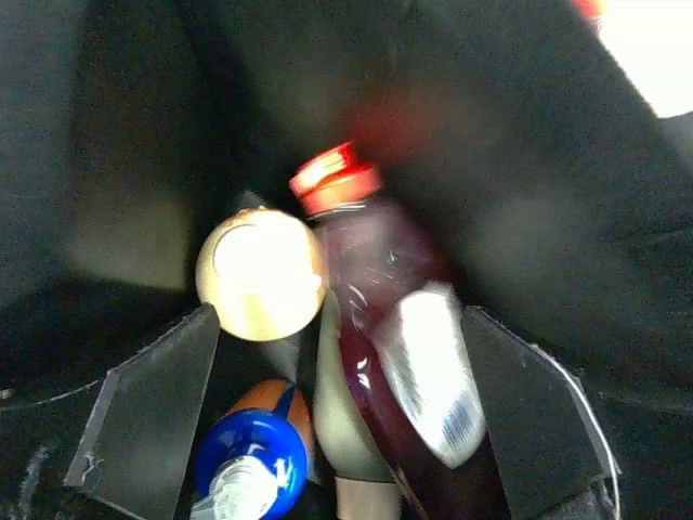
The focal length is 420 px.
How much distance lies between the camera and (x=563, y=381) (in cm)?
8.4

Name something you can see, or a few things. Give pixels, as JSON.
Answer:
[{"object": "orange bottle", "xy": [256, 471]}, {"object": "cream bottle", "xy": [260, 274]}, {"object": "maroon bottle", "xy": [381, 358]}]

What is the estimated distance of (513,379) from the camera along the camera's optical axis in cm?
10.8

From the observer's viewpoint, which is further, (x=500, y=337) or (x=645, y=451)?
(x=500, y=337)

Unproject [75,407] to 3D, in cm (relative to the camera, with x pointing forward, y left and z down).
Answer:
(7.1, 4.6, 2.4)

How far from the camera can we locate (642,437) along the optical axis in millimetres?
62

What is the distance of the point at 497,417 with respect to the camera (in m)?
0.119

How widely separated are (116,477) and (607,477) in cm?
9.1

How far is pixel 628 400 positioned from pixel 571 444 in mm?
18

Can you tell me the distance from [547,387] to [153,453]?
0.300ft

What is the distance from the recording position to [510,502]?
111 mm

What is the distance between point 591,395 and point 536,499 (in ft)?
0.120

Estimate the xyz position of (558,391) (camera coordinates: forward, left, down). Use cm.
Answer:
(8.6, -4.3, 2.6)

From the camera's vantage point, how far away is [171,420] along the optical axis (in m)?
0.109

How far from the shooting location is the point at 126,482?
0.087 meters

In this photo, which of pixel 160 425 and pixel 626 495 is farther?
pixel 160 425

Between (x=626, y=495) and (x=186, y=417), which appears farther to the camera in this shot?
(x=186, y=417)

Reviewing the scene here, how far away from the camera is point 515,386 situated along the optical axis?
107 mm
